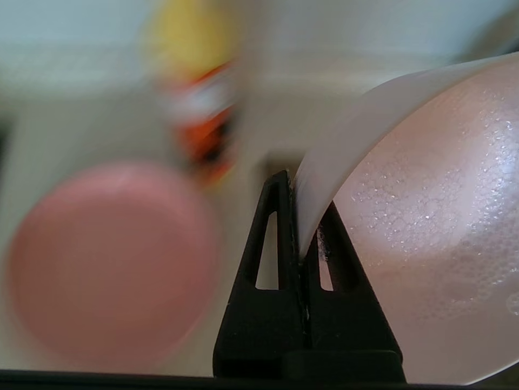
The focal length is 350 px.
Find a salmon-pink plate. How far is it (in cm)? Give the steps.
Pixel: (109, 260)
Edges: (5, 263), (216, 269)
Apparent size = √((216 − 5)² + (269 − 263)²) = 211 px
Physical size ≈ 20.7 cm
Distance from the camera = focal length × physical size ÷ apparent size = 350 × 20.7 ÷ 211 = 34.3 cm
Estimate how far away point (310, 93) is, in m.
0.444
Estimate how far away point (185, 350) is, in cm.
32.7
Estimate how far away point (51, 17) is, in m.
0.371
